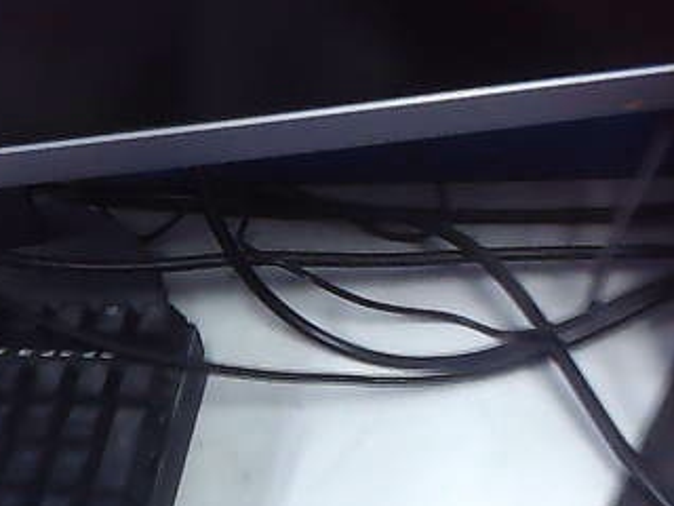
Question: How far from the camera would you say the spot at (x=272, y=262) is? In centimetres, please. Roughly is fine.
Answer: From the lens, the spot at (x=272, y=262) is about 46 centimetres away.

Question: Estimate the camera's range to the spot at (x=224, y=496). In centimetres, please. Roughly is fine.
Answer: From where the picture was taken, the spot at (x=224, y=496) is about 39 centimetres away.

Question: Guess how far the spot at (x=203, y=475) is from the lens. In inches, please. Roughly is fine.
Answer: In this image, the depth of the spot at (x=203, y=475) is roughly 16 inches.

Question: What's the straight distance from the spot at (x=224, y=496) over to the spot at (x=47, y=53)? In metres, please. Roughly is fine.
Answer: The vector from the spot at (x=224, y=496) to the spot at (x=47, y=53) has a length of 0.20 metres.

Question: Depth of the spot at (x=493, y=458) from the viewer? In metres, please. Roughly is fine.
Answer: The range from the camera to the spot at (x=493, y=458) is 0.39 metres.

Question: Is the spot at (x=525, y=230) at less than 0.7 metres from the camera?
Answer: Yes

